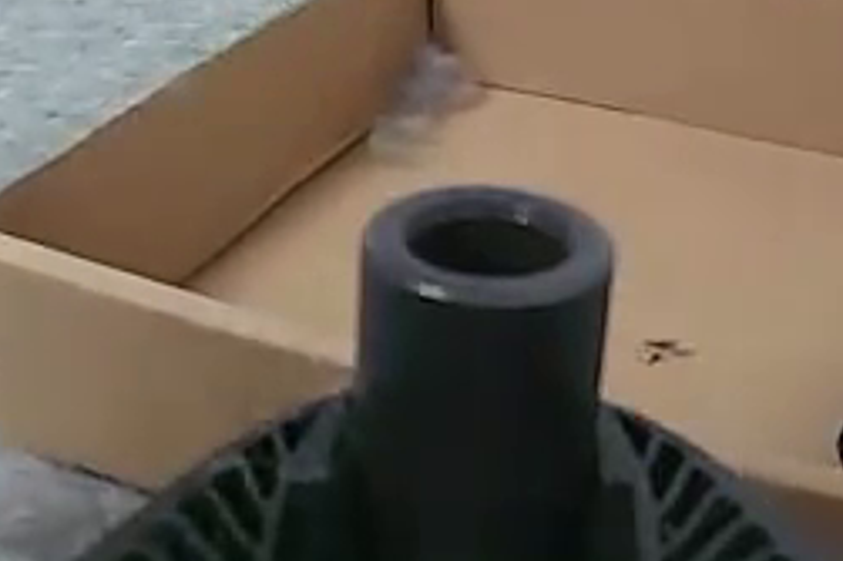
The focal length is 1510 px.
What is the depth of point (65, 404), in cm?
23.0
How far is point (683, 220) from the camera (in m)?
0.297
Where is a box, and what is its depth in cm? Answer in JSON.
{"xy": [109, 327], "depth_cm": 21.3}
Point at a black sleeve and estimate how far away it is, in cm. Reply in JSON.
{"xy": [481, 327], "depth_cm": 10.4}
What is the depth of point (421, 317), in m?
0.105
